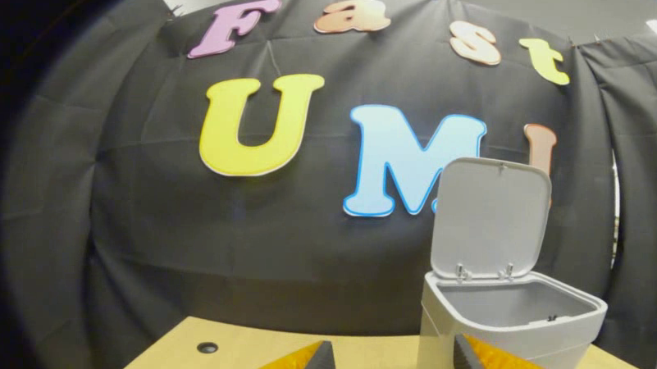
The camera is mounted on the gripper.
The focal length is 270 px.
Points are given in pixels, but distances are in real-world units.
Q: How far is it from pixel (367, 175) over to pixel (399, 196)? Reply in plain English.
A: About 10.1 cm apart.
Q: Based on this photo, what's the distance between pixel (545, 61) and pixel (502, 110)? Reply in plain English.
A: They're about 38.8 cm apart.
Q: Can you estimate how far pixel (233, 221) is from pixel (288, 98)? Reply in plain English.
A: Roughly 39.1 cm.
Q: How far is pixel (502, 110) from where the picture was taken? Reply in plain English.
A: About 61.9 cm.
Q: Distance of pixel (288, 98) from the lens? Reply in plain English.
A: Roughly 68.4 cm from the viewpoint.
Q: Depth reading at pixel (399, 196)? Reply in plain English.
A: 64.6 cm, roughly.
